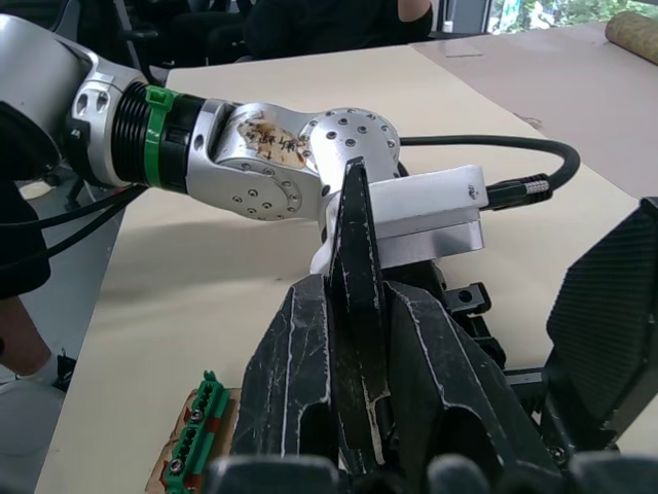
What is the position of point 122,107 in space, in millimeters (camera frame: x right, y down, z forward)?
(-109, -71, 203)

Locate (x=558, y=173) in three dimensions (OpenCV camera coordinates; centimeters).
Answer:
(8.0, -2.6, 14.3)

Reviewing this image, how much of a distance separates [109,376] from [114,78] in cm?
15.3

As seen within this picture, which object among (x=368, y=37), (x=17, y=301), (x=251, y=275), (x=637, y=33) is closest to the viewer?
(x=251, y=275)

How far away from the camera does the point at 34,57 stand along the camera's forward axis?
19.5cm

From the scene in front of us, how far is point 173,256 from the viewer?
0.898ft

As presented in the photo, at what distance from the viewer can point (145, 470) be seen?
0.169 m

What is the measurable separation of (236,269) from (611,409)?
0.700 feet

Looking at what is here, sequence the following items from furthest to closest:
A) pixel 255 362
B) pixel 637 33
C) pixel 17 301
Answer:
pixel 17 301, pixel 637 33, pixel 255 362

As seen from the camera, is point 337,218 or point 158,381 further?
point 158,381

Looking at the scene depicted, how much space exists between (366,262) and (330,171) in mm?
129

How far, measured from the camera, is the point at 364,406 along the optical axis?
0.089 meters

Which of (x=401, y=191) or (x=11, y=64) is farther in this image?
(x=11, y=64)

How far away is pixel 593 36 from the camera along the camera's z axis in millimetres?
639

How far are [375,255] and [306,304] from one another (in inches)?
0.68

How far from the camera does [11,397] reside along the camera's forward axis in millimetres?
305

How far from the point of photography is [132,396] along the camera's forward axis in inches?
7.69

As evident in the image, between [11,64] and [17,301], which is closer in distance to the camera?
[11,64]

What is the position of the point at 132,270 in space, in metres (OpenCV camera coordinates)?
(-0.136, 0.016, 0.267)

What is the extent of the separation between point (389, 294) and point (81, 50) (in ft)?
0.731

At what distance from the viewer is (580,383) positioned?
0.333 feet

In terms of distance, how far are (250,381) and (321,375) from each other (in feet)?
0.040

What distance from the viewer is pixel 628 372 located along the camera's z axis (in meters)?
0.085
